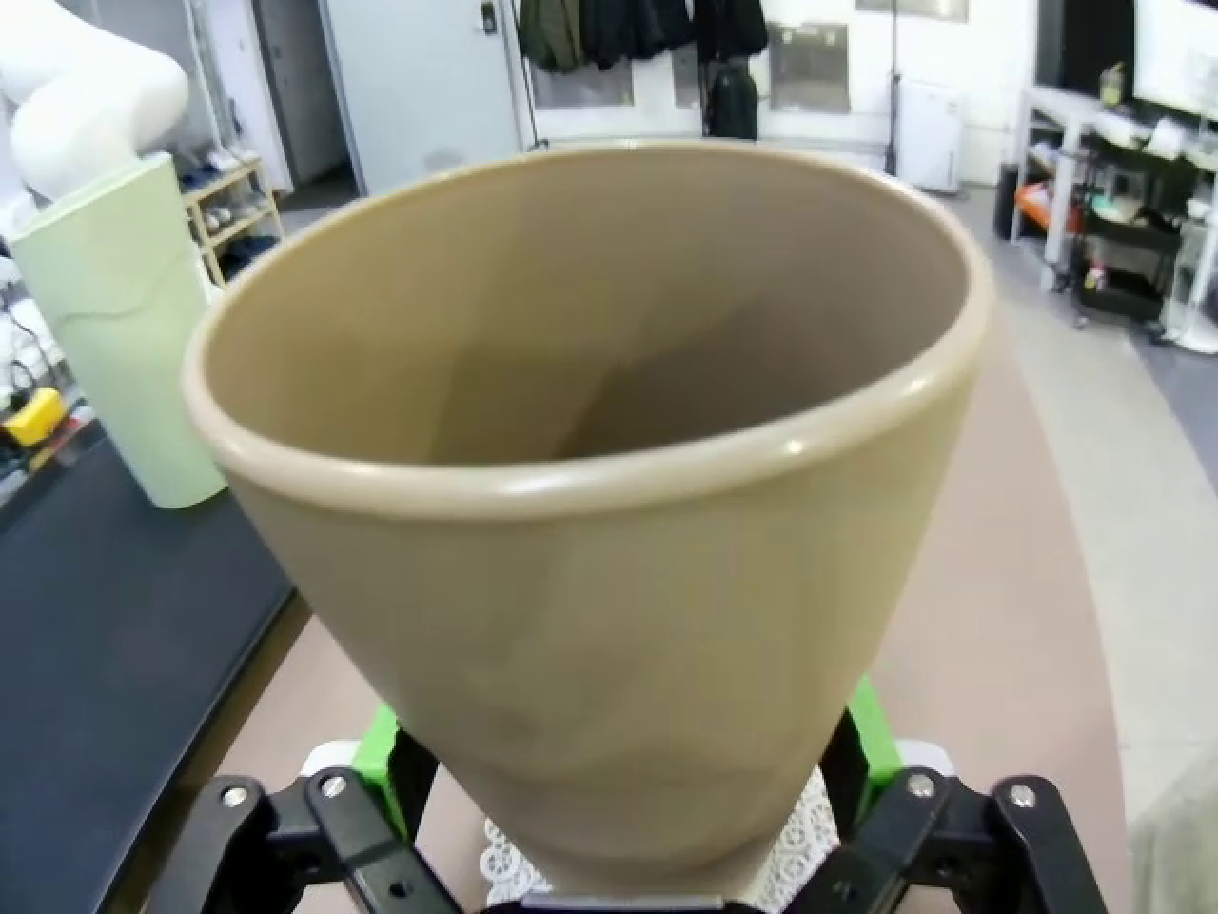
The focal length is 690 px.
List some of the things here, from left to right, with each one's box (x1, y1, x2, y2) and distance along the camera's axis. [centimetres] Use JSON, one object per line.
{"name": "yellow tool", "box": [2, 388, 67, 447], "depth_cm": 59.2}
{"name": "white lace doily", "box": [480, 769, 839, 914], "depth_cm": 16.1}
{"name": "dark hanging jacket", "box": [706, 65, 759, 141], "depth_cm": 311.1}
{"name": "white cabinet", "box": [896, 80, 963, 192], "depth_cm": 298.4}
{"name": "black trash bin", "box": [993, 164, 1018, 240], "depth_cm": 256.1}

